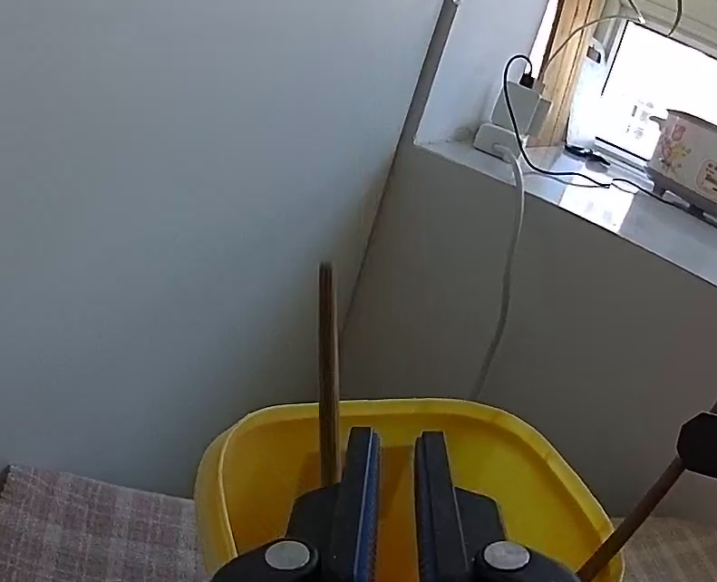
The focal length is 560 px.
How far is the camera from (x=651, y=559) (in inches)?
13.80

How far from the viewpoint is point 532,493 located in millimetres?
222

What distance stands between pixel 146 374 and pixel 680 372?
42.6 cm

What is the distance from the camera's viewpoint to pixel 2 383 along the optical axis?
23.9 cm

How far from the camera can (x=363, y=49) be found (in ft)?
1.252

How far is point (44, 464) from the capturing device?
0.285 metres

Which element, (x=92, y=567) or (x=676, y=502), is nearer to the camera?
(x=92, y=567)

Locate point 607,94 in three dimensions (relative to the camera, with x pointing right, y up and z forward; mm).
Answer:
(536, 433, 1076)

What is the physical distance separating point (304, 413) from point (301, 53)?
0.230 metres

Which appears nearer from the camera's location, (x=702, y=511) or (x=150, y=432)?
(x=150, y=432)

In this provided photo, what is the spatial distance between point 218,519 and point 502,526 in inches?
3.75

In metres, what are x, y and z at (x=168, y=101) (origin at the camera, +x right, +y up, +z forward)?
(-0.096, 0.095, 0.258)

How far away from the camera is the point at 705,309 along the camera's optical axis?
40.2 cm

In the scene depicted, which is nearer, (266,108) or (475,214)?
(266,108)

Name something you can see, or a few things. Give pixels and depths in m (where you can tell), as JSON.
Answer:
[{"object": "yellow plastic cup", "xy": [536, 448], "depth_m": 0.225}, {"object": "grey windowsill", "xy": [708, 239]}, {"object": "white cabinet", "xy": [28, 140], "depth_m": 0.200}]

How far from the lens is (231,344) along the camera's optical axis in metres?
0.419

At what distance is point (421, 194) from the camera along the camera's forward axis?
0.511m

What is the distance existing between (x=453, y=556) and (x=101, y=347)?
272 millimetres
